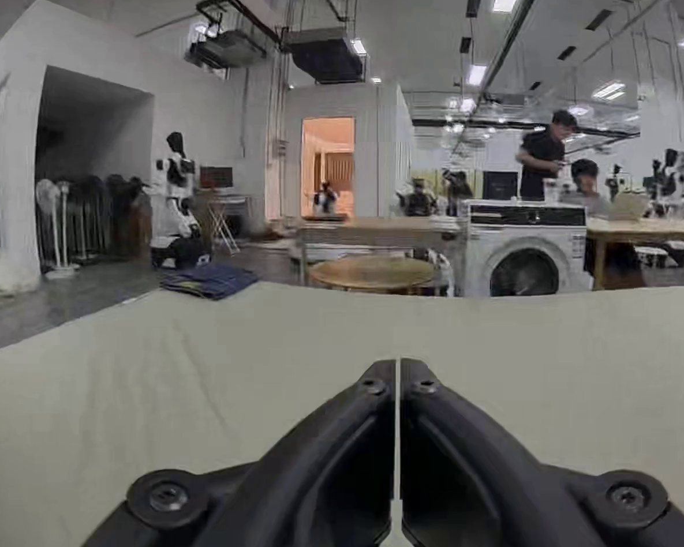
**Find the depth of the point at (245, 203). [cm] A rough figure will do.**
Approximately 607cm.

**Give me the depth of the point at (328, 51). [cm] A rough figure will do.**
Approximately 457cm.

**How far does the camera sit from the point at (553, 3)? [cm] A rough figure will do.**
Approximately 417cm.

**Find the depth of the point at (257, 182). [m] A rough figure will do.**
Approximately 5.97m.

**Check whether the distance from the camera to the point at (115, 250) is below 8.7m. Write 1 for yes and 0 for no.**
1

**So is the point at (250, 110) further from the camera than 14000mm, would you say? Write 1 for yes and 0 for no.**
0

